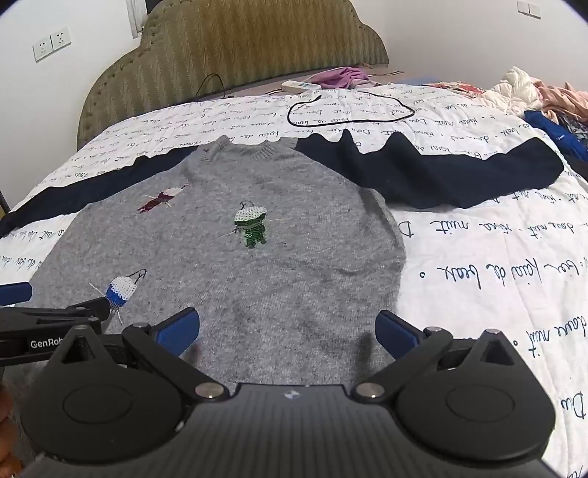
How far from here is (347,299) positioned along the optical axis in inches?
7.23

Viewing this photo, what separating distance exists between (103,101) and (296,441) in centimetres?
126.0

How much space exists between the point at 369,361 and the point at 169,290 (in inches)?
6.31

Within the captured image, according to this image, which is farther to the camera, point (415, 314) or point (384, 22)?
point (384, 22)

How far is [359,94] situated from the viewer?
65.5cm

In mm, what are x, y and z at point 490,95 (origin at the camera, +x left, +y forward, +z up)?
(-590, 553, 447)

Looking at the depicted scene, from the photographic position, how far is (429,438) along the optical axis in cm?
3.8

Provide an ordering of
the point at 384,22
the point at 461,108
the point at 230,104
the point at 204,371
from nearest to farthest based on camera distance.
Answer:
1. the point at 204,371
2. the point at 461,108
3. the point at 230,104
4. the point at 384,22

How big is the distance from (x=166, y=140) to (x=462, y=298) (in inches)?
24.17

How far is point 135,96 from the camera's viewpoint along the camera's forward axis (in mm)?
887

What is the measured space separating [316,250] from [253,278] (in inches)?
2.22

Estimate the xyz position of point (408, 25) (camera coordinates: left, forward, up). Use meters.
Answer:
(-0.888, 1.413, 1.669)

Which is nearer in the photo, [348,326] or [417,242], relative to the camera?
[348,326]

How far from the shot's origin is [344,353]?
6.08 inches

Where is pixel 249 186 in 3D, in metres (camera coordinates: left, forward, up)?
(0.051, 0.324, 0.073)

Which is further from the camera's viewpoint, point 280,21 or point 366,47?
point 366,47

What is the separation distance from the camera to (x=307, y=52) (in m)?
1.30

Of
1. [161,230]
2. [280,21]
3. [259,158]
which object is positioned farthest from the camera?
[280,21]

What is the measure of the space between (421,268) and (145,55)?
125.0 cm

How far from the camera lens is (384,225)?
9.29 inches

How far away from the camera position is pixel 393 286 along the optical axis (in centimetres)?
18.6

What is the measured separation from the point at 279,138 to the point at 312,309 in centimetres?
35.6

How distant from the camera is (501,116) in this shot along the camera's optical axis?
15.85 inches
